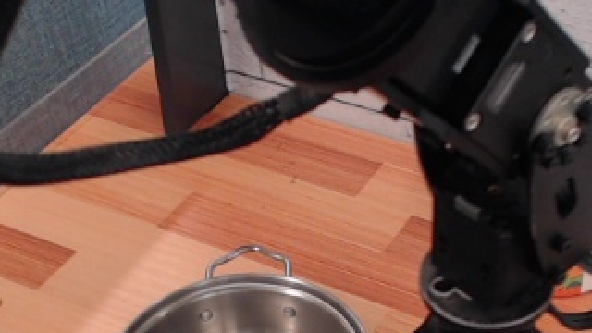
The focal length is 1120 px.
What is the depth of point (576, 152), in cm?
28.3
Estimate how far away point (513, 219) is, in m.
0.30
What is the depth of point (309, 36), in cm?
21.0
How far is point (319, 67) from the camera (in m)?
0.22
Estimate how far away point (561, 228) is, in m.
0.30
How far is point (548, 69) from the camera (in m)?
0.26
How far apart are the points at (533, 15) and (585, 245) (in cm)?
8.8
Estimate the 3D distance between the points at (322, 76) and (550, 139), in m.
0.07
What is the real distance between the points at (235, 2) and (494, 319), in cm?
12.0
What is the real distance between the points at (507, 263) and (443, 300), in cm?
2.6
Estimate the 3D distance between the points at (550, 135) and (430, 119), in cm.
3.9
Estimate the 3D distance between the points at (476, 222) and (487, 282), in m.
0.02
